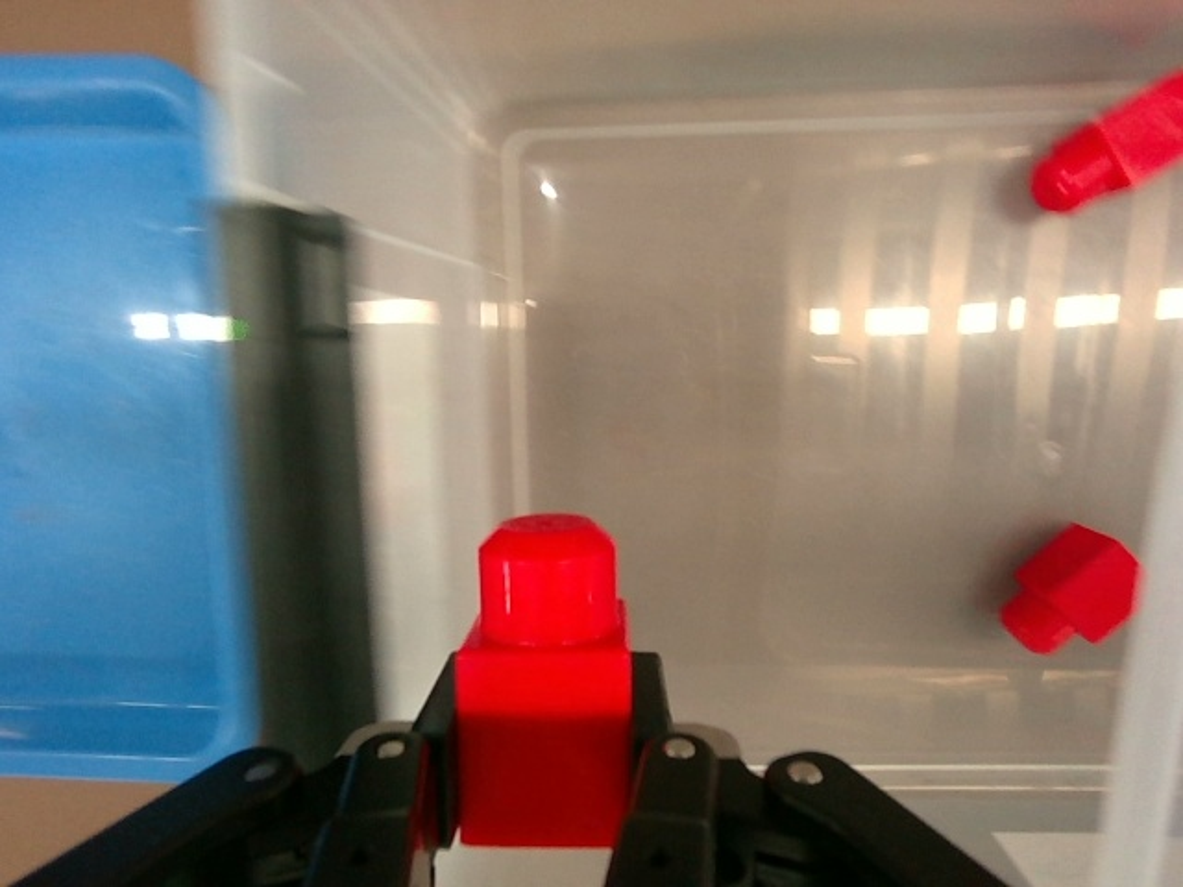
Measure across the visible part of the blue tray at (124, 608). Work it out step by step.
Physical span ≈ 32.7 cm
Edges: (129, 58), (129, 777)
Span in the image = 777 - 58 = 719 px
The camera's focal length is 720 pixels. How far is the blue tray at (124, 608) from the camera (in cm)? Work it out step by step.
Distance = focal length * physical span / span in the image = 720 * 32.7 / 719 = 32.7 cm
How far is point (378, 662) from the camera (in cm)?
18.6
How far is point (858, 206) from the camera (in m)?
0.319
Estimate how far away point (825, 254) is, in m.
0.322
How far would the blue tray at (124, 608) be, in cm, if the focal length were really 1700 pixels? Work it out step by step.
Distance = focal length * physical span / span in the image = 1700 * 32.7 / 719 = 77.3 cm
